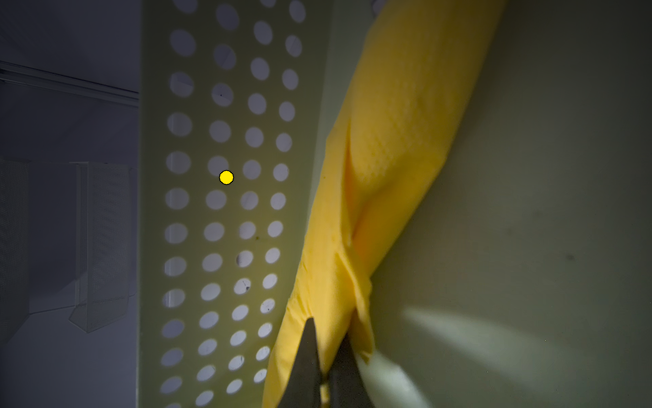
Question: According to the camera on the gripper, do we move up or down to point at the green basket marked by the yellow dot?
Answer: Up.

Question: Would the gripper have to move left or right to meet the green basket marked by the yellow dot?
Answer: Left.

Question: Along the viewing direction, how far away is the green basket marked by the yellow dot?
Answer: 106 mm.

